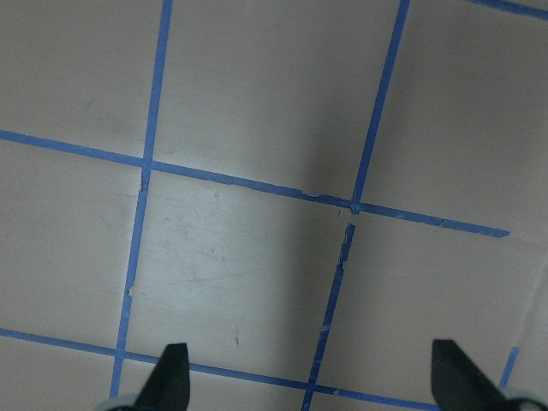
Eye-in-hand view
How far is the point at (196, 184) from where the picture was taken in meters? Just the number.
0.448

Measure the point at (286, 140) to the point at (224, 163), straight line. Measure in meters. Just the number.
0.073

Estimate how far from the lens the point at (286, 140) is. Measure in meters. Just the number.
0.439

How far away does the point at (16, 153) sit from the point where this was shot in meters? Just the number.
0.438

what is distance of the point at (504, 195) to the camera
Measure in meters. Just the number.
0.455

